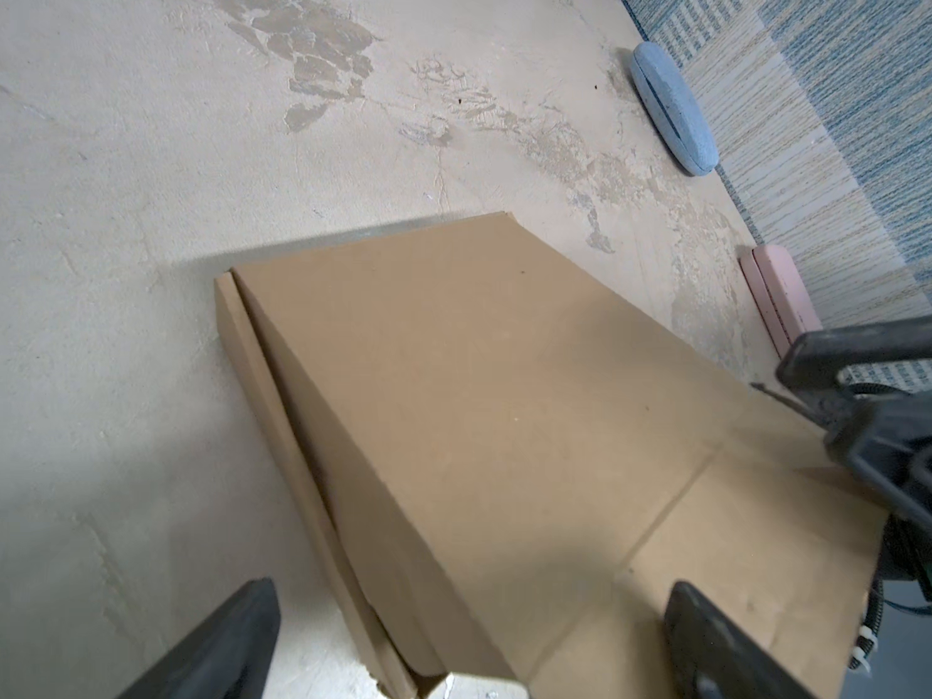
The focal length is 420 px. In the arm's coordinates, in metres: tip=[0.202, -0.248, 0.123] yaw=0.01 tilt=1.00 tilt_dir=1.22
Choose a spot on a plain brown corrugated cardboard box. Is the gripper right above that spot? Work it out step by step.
Plain brown corrugated cardboard box: pixel (527, 464)
Spot straight below the gripper: (464, 607)
Error right in the picture ≈ 0.022 m
Error up in the picture ≈ 0.034 m
Picture right, in the arm's axes = (cos(yaw), sin(yaw)) = (cos(0.01), sin(0.01)) = (1.000, 0.010)
Picture up, in the arm's axes = (-sin(yaw), cos(yaw)) = (-0.010, 1.000)
Move = error right × picture right + error up × picture up = 0.022 × (1.000, 0.010) + 0.034 × (-0.010, 1.000) = (0.022, 0.034) m
New position = tip + move = (0.202, -0.248) + (0.022, 0.034) = (0.224, -0.214) m
Length of the move = √(0.022² + 0.034²) = 0.040 m
Lined up (within 0.02 m)? 0.040 ≥ 0.02, so no
